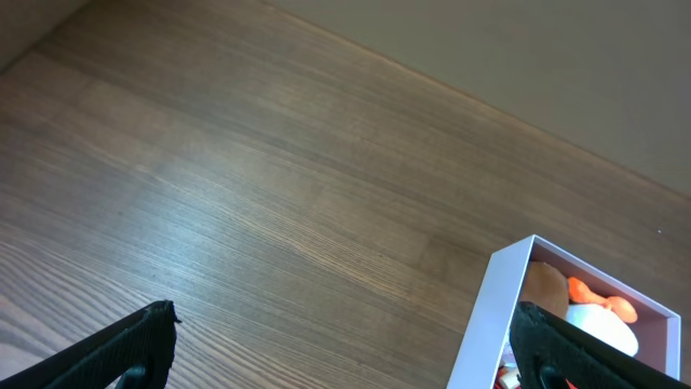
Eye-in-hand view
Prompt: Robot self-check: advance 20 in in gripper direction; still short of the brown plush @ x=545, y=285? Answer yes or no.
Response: no

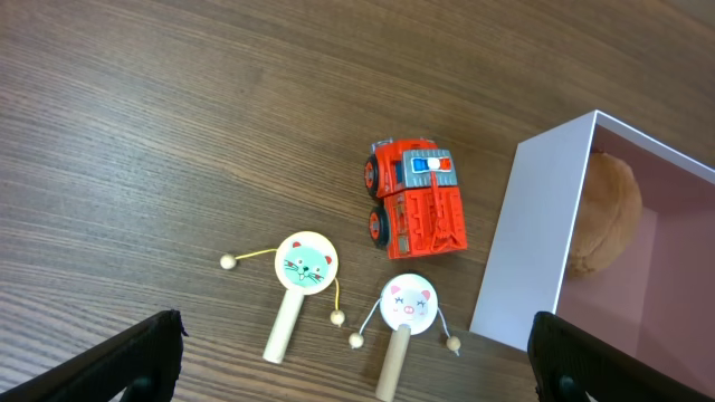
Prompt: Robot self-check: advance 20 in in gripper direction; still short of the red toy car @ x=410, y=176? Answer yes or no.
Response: no

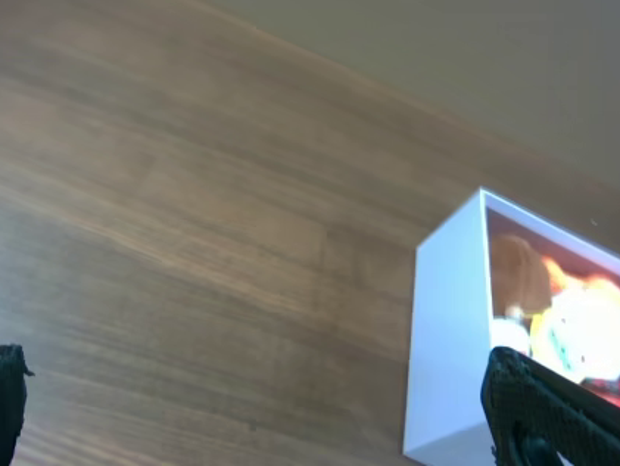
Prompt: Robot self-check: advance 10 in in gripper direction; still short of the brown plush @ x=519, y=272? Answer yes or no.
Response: no

